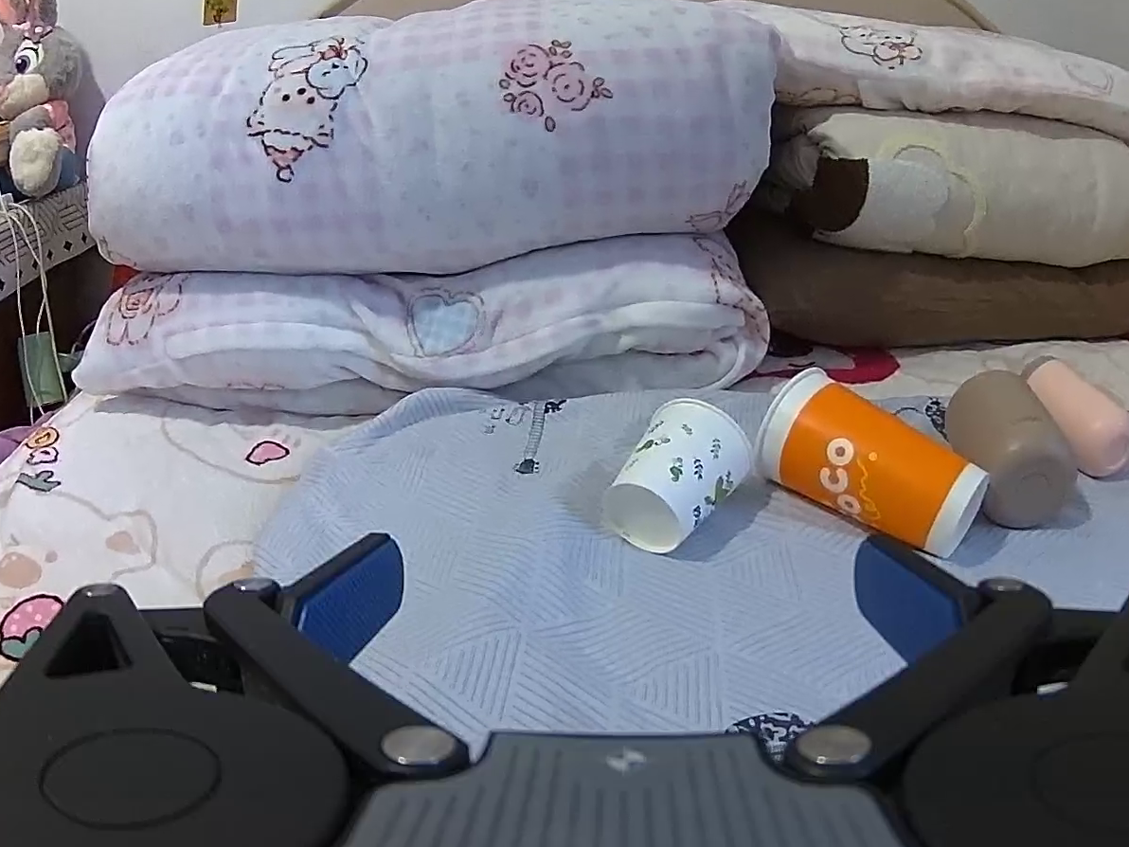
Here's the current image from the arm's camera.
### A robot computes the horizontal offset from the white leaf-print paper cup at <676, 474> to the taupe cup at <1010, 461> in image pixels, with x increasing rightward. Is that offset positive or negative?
Positive.

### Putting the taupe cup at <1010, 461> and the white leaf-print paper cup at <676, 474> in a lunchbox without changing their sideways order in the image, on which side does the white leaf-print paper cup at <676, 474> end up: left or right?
Left.

